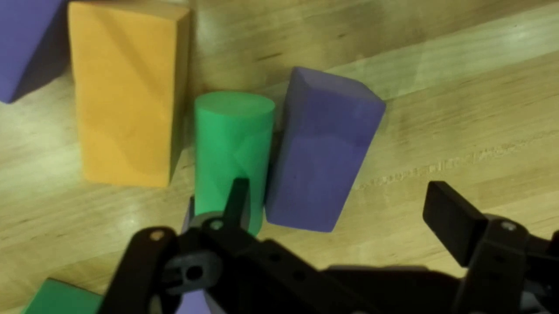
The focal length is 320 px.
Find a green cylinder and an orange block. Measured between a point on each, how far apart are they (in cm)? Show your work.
Green cylinder: pixel (231, 144), depth ≈ 14.0 cm
Orange block: pixel (124, 96), depth ≈ 12.6 cm
Offset across the image ≈ 4.4 cm
Depth offset = 14.0 - 12.6 = 1.4 cm
Distance = sqrt(offset across the image^2 + depth offset^2) = sqrt(4.4^2 + 1.4^2) = 4.6 cm
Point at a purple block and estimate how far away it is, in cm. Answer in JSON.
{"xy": [323, 153], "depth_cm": 14.2}
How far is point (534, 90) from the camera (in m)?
0.187
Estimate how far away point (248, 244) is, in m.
0.098
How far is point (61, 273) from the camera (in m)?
0.211
